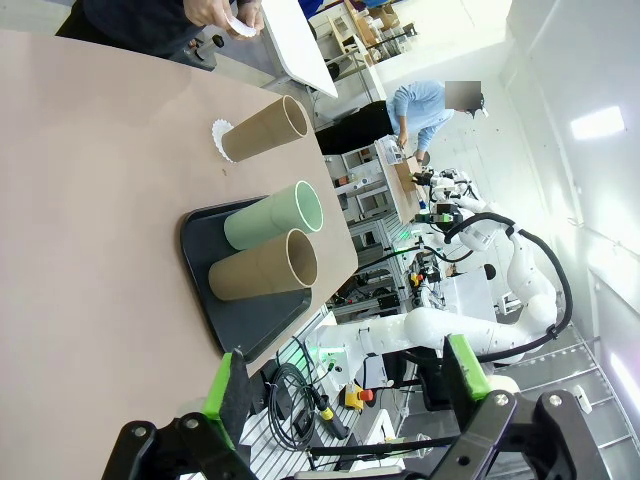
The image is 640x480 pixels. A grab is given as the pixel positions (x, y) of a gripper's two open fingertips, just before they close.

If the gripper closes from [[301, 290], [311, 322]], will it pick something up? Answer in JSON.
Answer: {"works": false, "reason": "misses"}

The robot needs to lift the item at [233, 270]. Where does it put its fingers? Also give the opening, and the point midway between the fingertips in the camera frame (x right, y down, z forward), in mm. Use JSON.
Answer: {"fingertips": [[272, 234], [294, 292]], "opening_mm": 90, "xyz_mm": [-53, 29, 522]}

